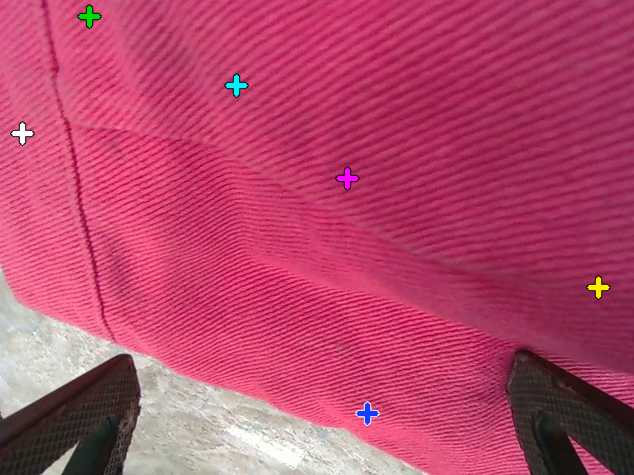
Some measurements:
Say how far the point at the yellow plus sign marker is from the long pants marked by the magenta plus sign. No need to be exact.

5cm.

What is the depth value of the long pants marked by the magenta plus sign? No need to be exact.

7cm.

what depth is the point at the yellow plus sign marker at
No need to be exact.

6cm.

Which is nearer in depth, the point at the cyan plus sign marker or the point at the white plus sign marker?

The point at the cyan plus sign marker.

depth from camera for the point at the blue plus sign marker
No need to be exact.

11cm.

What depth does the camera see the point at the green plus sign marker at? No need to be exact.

8cm.

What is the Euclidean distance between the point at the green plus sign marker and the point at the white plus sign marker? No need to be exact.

4cm.

